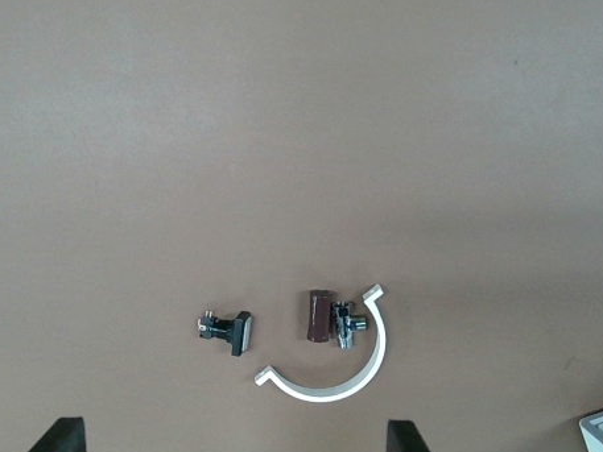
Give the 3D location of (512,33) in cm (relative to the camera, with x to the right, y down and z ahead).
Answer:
(24.0, -21.9, 61.2)

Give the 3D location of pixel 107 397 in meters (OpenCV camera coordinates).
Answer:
(-0.260, 0.230, 0.656)

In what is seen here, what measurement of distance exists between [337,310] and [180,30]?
38.1 cm

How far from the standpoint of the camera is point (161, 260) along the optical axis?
0.634 m

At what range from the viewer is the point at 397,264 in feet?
2.117

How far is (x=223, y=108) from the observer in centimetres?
61.2

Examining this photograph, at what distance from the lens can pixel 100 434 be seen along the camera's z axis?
26.10 inches

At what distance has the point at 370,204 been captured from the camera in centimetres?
63.4

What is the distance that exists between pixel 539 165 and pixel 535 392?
11.57 inches

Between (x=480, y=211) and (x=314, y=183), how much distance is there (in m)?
0.206

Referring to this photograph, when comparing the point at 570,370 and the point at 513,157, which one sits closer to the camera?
the point at 513,157

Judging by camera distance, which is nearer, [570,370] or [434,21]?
[434,21]

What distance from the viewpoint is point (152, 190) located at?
0.622m

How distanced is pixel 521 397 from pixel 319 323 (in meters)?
0.290

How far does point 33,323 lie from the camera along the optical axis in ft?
2.097

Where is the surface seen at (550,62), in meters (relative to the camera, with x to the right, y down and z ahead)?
(0.286, -0.188, 0.619)

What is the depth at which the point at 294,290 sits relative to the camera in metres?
0.645

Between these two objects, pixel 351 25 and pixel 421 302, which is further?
pixel 421 302

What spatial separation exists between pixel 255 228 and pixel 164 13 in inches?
10.69

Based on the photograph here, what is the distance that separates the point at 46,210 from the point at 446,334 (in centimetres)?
53.0

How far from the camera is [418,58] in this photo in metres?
0.612
